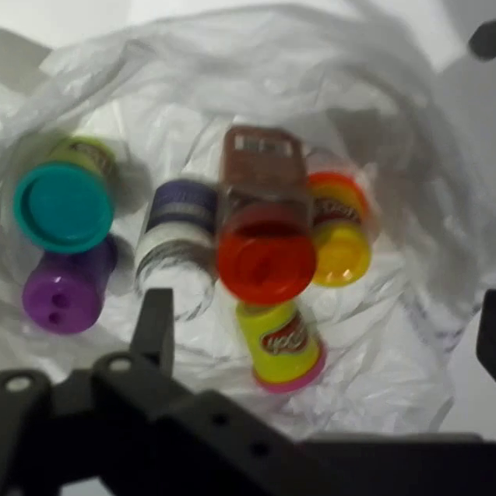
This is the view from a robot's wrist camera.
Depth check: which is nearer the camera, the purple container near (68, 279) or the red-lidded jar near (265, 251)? the red-lidded jar
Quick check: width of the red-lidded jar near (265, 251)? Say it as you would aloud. four centimetres
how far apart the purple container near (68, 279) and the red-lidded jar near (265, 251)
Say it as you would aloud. thirteen centimetres
